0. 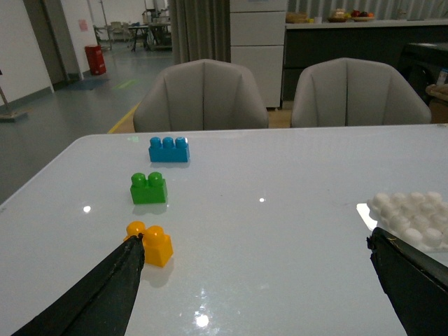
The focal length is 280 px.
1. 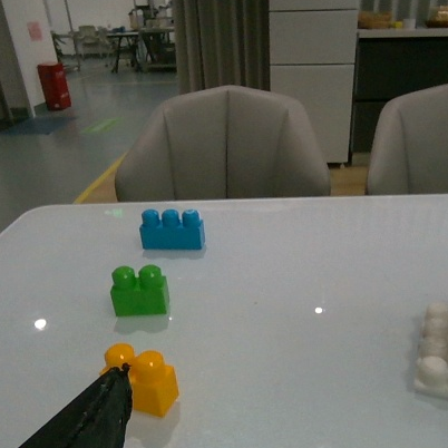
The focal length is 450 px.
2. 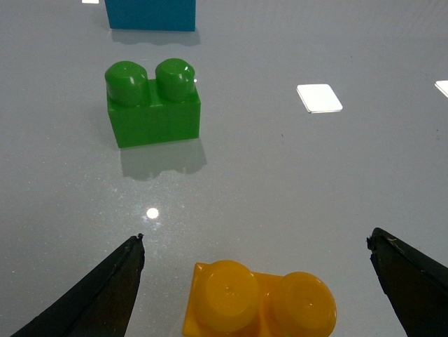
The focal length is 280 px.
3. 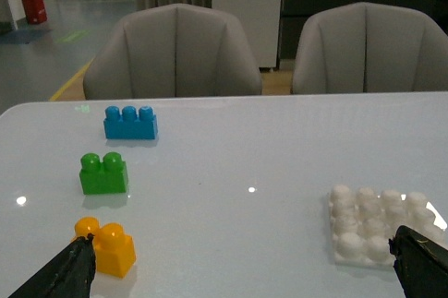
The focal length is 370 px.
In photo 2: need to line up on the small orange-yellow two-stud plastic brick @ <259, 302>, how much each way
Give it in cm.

Right by 0.6 centimeters, then down by 3.3 centimeters.

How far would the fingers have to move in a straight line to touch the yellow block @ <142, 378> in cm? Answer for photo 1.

Around 32.8 centimeters.

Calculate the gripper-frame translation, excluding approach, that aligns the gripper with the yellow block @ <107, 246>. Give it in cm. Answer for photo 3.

Left by 10.8 centimeters, then down by 21.6 centimeters.

